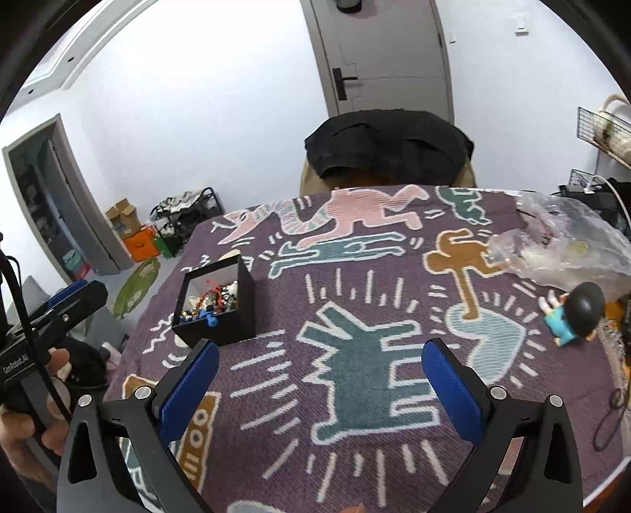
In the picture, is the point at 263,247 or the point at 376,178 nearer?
the point at 263,247

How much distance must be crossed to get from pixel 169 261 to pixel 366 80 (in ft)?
7.295

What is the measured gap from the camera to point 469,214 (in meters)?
0.407

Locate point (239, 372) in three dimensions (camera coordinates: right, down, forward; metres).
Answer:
(-0.100, 0.125, 0.273)

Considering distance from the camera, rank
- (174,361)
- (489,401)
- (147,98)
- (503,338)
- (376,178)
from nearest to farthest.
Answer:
(489,401)
(503,338)
(174,361)
(376,178)
(147,98)

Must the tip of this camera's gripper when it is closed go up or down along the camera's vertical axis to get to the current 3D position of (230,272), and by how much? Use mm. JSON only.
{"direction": "up", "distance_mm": 35}

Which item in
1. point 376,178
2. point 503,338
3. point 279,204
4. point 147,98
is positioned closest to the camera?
point 503,338

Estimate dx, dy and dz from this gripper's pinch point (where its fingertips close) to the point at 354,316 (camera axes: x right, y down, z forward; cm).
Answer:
(4.4, 2.0, 17.4)

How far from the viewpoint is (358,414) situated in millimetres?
211

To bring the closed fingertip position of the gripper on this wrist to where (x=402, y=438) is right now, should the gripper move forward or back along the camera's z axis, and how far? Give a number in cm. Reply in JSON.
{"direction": "forward", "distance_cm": 5.2}

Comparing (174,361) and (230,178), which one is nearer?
(174,361)

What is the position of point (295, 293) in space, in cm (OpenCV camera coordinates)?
(-3.5, 3.2, 35.5)

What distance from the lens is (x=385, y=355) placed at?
254mm

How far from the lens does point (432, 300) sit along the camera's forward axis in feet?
0.961

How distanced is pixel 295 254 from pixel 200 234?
289 mm

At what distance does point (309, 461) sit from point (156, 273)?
2.296 meters

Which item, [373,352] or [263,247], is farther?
[263,247]

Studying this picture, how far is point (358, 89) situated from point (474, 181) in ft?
3.793

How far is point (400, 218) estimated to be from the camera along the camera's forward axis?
440mm

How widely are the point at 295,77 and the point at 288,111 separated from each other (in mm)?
253

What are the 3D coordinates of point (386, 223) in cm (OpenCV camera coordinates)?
(12.5, -9.0, 43.7)

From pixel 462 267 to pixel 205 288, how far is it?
1.341 ft

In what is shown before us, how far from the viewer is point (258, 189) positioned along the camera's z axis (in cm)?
179.3

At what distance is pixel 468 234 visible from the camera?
36.6 centimetres

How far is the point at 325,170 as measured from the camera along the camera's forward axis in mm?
631

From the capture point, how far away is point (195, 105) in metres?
1.290

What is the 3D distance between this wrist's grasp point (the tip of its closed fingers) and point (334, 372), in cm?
14.5
